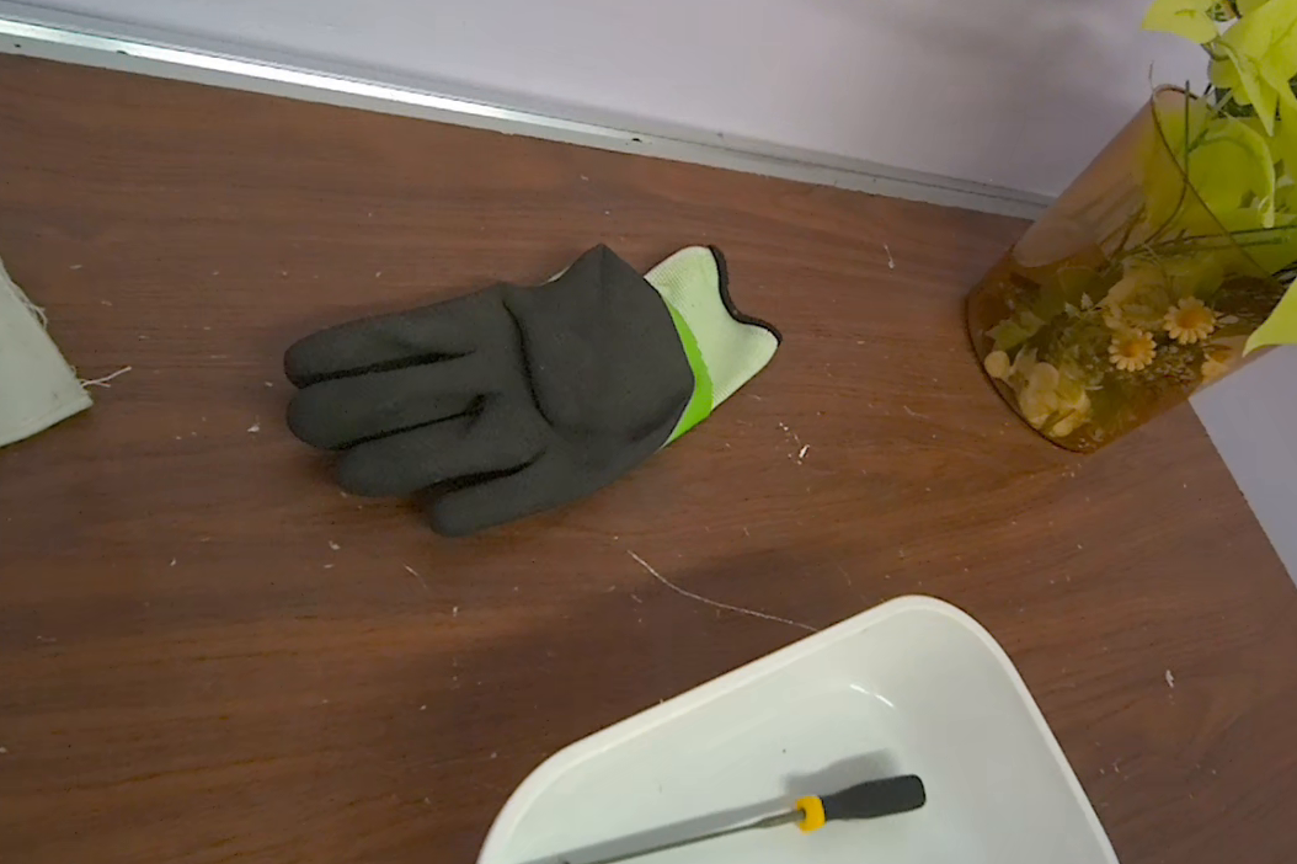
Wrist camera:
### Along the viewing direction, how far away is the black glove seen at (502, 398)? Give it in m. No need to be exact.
0.35

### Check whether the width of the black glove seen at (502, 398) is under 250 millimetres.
Yes.

